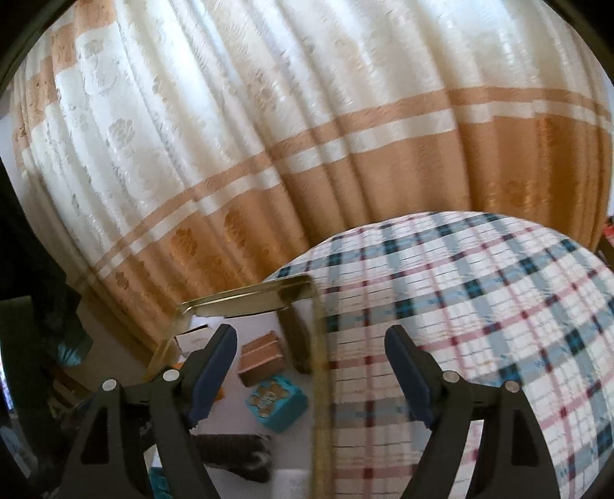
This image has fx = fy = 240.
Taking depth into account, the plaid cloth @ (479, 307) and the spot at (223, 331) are 22.9cm apart.
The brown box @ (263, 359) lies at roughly 18.4cm from the camera.
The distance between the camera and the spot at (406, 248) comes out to 29.9cm.
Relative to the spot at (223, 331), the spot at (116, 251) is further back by 51.2cm.
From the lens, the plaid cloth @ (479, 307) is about 19.0cm away.
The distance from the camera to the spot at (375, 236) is 34.0cm.
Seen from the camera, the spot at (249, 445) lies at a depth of 12.5cm.
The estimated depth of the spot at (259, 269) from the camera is 52.5cm.
